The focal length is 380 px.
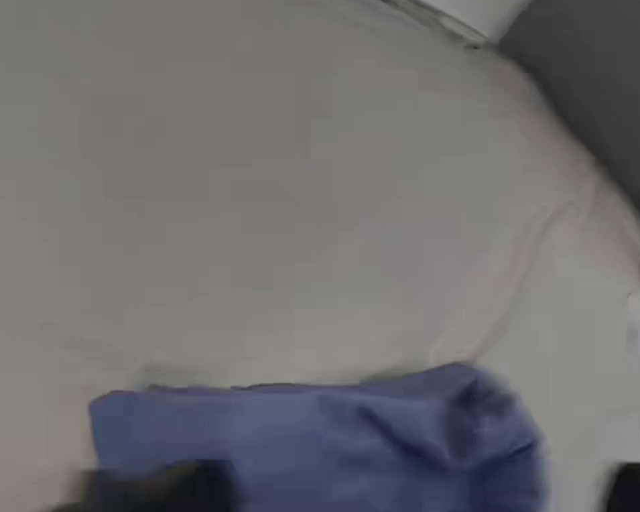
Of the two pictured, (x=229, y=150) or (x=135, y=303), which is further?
(x=229, y=150)

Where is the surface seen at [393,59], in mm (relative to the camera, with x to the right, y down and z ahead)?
(103, -322, 564)

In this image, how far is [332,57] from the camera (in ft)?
1.61

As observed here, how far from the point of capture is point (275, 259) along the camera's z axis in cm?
26.6

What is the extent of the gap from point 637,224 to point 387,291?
0.66 meters

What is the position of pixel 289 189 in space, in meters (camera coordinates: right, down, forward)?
(-0.026, -0.054, 0.311)

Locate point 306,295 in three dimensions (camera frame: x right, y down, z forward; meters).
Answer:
(-0.009, 0.026, 0.255)

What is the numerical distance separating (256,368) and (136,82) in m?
0.30

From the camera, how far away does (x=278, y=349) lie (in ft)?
0.74

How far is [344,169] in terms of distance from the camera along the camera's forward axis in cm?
34.9

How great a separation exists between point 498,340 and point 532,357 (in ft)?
0.13

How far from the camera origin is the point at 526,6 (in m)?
1.04

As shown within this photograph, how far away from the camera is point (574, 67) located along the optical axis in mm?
899

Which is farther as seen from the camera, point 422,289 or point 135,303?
point 422,289

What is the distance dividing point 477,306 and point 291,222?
0.17m

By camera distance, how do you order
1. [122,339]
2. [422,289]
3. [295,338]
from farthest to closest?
[422,289] → [295,338] → [122,339]

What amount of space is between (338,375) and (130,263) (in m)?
0.15

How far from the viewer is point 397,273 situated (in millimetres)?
291

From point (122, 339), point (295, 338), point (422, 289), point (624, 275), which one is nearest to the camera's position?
point (122, 339)

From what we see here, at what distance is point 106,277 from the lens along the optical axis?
0.720 ft

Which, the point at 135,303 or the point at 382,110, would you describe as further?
the point at 382,110

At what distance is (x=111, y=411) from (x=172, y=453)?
34mm

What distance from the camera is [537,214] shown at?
0.43m
